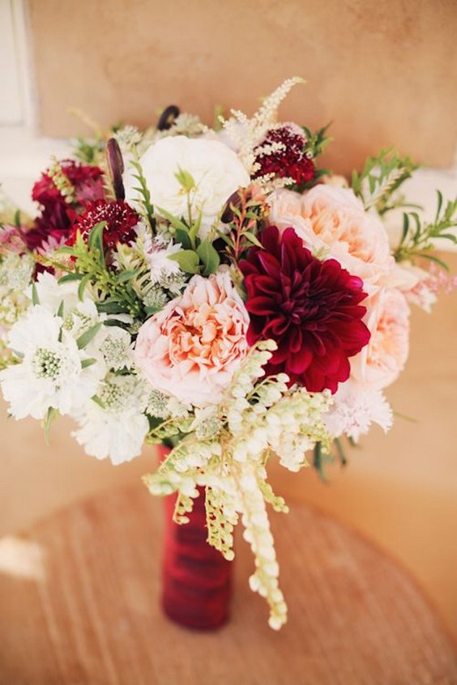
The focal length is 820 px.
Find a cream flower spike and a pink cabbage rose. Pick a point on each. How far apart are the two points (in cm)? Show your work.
Cream flower spike: pixel (256, 124), depth ≈ 52.4 cm
Pink cabbage rose: pixel (194, 341), depth ≈ 47.5 cm
Difference in the image plane ≈ 14.4 cm
Depth difference = 52.4 - 47.5 = 4.9 cm
Distance = √(difference in the image plane² + depth difference²) = √(14.4² + 4.9²) = 15.2 cm
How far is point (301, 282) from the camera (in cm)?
46.8
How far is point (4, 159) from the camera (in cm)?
67.8
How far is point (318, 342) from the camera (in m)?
0.47
